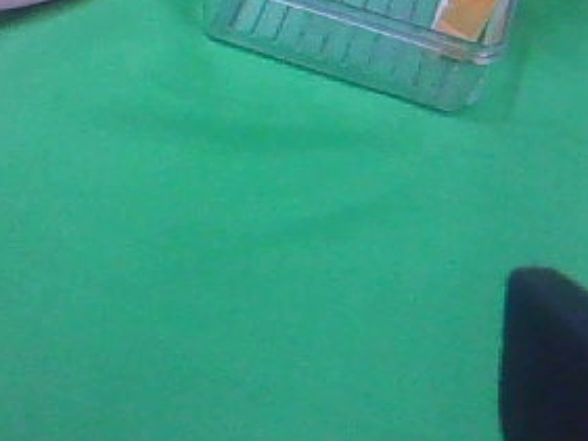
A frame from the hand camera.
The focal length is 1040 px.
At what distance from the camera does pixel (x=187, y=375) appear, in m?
About 0.374 metres from the camera.

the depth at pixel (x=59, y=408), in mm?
It's about 361 millimetres away.

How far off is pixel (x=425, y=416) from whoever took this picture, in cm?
37.9 centimetres.

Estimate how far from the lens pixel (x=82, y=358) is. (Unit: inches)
Its depth is about 14.6 inches.

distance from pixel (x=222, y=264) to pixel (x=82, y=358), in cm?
My estimate is 6.4 centimetres.

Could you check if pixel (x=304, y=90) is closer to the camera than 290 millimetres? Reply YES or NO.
NO.

